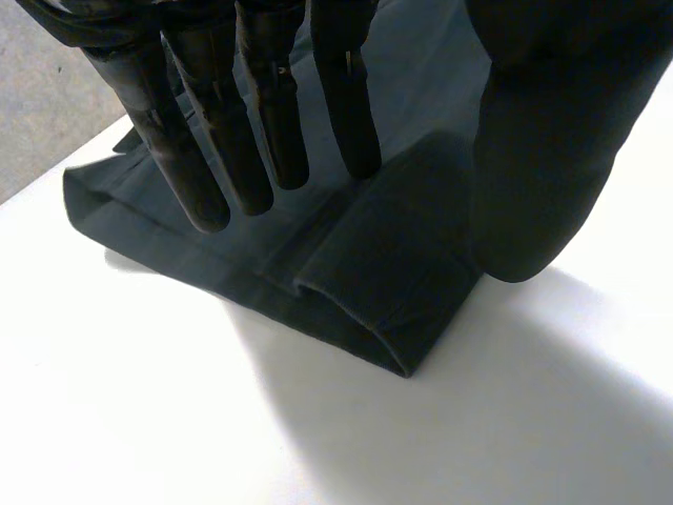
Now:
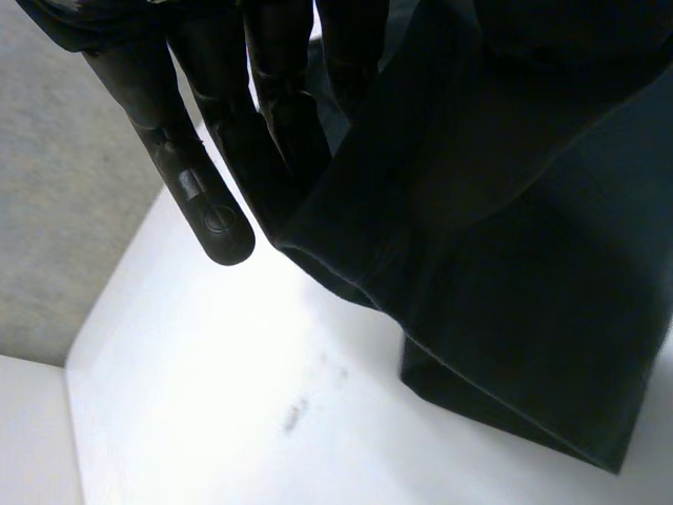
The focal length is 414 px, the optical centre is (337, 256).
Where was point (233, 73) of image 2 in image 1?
moved
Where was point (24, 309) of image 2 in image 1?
out of view
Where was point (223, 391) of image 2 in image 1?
[14, 314]
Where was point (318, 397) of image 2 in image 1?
[88, 334]
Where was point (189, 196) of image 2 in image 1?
moved
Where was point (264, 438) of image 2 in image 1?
[9, 371]
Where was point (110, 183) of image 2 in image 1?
[55, 96]
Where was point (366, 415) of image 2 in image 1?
[117, 364]
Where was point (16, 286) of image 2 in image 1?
out of view
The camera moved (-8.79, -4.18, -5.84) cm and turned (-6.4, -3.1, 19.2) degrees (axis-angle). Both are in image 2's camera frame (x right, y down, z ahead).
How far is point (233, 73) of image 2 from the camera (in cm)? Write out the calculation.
Same point in image 1: it moved, so can't triangulate
Depth by eye ≈ 12.4 cm
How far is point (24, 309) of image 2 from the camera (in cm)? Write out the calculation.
Same point in image 1: out of view, so can't triangulate
Depth by eye ≈ 66.7 cm
